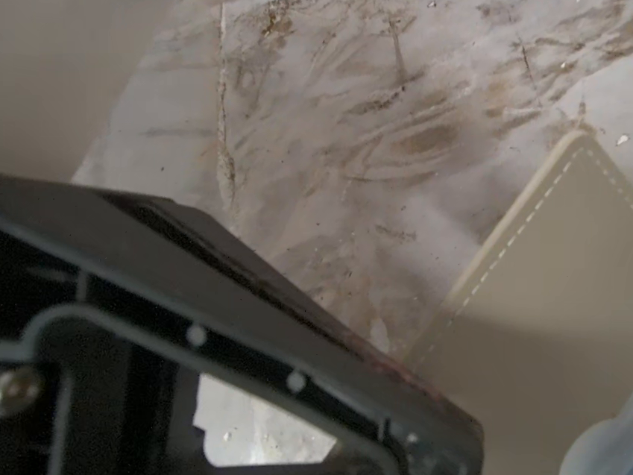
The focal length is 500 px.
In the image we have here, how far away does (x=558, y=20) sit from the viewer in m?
0.172

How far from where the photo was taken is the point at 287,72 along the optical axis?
25.3cm

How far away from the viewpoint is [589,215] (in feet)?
0.312

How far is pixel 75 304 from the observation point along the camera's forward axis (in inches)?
3.00

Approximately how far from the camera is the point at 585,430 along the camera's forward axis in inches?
4.42

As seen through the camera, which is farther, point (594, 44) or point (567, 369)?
point (594, 44)

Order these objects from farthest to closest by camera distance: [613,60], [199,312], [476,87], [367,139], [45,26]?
[367,139] > [476,87] > [613,60] > [45,26] > [199,312]

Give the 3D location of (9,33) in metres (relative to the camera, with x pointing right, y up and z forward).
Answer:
(-0.046, 0.030, 0.096)

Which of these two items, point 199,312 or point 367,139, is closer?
point 199,312

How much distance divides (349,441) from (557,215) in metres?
0.057

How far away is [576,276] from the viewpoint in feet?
0.323

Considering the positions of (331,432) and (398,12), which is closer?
(331,432)

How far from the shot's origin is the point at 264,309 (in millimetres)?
83

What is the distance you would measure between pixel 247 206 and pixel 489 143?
0.114 metres

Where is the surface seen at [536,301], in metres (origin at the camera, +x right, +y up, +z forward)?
(0.046, -0.013, 0.098)

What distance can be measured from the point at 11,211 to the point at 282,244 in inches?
5.80

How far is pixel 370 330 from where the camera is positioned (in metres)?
0.182

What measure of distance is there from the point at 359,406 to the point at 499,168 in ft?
0.388

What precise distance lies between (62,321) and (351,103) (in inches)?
6.50

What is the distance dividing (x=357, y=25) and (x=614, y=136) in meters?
0.130

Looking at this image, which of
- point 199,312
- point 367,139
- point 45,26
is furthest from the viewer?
point 367,139

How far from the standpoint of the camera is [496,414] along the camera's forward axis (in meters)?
0.105

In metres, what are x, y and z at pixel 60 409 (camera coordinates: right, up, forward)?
(-0.034, -0.022, 0.081)
